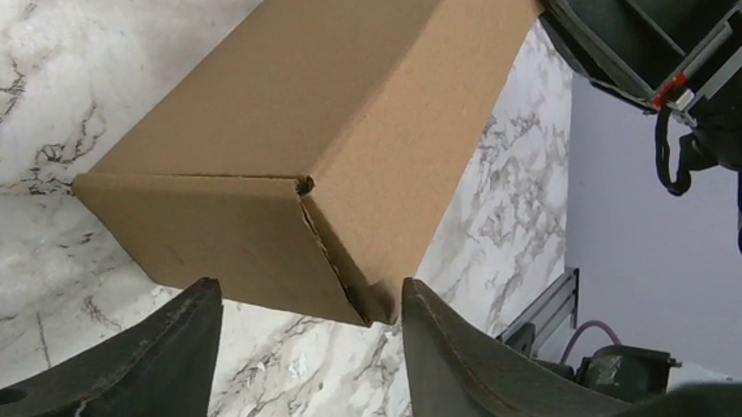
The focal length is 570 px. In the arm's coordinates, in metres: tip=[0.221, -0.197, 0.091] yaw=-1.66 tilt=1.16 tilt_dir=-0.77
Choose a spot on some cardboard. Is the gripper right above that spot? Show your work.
Cardboard: at (276, 184)
Where the gripper would land: (309, 289)
Error right in the picture ≈ -0.017 m
Error up in the picture ≈ 0.029 m
Picture right, in the arm's axes = (cos(yaw), sin(yaw)) = (cos(-1.66), sin(-1.66)) = (-0.089, -0.996)
Picture up, in the arm's axes = (-sin(yaw), cos(yaw)) = (0.996, -0.089)
Move = error right × picture right + error up × picture up = -0.017 × (-0.089, -0.996) + 0.029 × (0.996, -0.089) = (0.030, 0.014) m
New position = tip + move = (0.221, -0.197) + (0.030, 0.014) = (0.251, -0.183) m
Length of the move = √(0.030² + 0.014²) = 0.033 m
Lined up (within 0.02 m)? 0.033 ≥ 0.02, so no
